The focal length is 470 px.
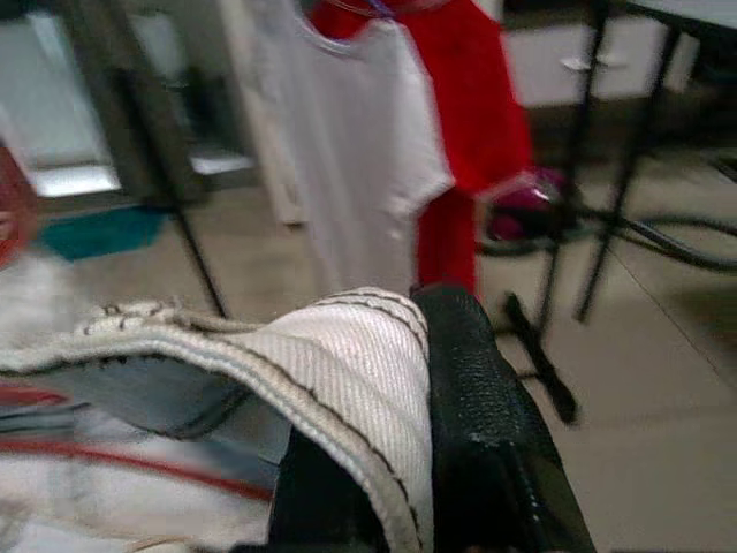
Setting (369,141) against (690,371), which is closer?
(369,141)

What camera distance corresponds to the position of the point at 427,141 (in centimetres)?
55.9

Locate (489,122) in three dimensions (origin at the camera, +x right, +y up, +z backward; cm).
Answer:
(14.3, 18.5, -55.1)

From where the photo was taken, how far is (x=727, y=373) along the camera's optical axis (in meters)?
0.922

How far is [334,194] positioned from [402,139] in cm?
19.4

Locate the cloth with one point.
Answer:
(334, 370)

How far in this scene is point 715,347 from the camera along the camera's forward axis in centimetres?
96.5

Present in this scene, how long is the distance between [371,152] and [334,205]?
14.9cm

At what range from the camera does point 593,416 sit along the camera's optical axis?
0.888m

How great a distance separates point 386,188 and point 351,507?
55.4cm

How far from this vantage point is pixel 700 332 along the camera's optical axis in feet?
3.268

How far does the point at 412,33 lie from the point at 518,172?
20.9 centimetres

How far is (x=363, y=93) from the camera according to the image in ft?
1.856

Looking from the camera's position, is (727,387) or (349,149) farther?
(727,387)

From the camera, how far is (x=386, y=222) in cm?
64.8

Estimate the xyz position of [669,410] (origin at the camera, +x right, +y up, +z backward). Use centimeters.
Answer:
(57.5, -26.0, -88.2)

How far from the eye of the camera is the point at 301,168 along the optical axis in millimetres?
750

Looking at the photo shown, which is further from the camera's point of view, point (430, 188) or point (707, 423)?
point (707, 423)
